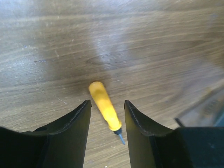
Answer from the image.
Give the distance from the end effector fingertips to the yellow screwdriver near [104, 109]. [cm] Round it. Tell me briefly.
The yellow screwdriver near [104, 109] is located 2 cm from the end effector's fingertips.
